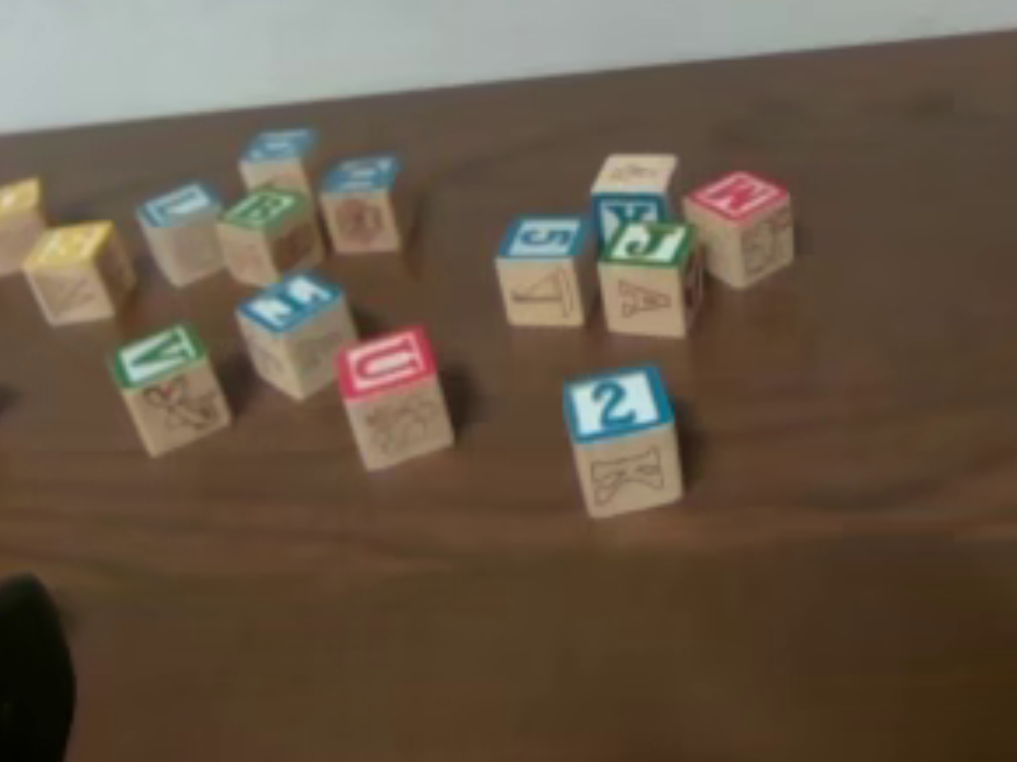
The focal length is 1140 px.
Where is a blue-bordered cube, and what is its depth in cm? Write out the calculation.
Location: (543, 256)
Edges: (546, 218), (546, 323)
Size in the image = 323 - 218 = 105 px
Real size ≈ 3.9 cm
Depth = focal length · real size / size in the image = 1140 · 3.9 / 105 = 42.3 cm
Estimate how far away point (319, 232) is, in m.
0.497
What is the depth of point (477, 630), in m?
0.308
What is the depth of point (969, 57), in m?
0.579
